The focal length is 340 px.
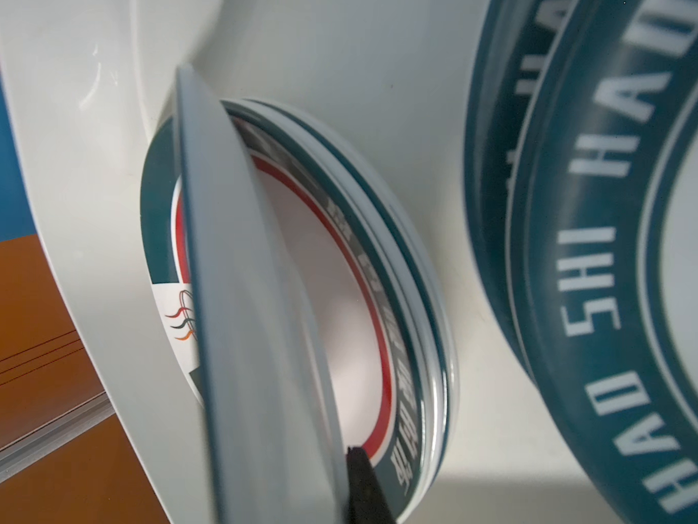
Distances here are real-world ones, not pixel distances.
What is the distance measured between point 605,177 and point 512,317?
1.45 inches

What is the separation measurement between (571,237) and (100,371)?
26.9 cm

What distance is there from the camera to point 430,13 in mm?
107

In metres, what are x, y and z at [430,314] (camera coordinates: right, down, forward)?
(0.025, 0.015, 0.109)

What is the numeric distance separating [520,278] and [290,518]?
0.244 ft

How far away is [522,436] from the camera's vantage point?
13.6 centimetres

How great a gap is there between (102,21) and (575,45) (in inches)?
6.26

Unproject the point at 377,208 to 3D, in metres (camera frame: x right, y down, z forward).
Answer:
(0.008, -0.015, 0.107)

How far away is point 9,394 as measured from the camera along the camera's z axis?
1.308ft

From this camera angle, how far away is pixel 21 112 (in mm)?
137

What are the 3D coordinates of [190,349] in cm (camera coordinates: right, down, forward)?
(-11.1, 5.7, 23.0)

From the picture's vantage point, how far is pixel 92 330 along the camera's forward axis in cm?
22.1

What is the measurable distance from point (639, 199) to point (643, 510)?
0.068m

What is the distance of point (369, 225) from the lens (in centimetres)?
10.4

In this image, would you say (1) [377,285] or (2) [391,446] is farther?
(2) [391,446]

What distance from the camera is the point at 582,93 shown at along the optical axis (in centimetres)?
7.4

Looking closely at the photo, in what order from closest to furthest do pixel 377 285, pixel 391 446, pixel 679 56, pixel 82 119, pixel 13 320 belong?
pixel 679 56 < pixel 377 285 < pixel 391 446 < pixel 82 119 < pixel 13 320

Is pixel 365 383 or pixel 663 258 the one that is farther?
pixel 365 383

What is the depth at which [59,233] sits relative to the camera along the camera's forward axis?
0.196 m

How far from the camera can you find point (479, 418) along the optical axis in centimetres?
14.5

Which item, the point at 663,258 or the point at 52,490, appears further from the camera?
the point at 52,490

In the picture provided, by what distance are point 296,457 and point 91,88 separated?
0.168 m

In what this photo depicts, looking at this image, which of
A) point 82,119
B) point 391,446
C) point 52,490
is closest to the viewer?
point 391,446
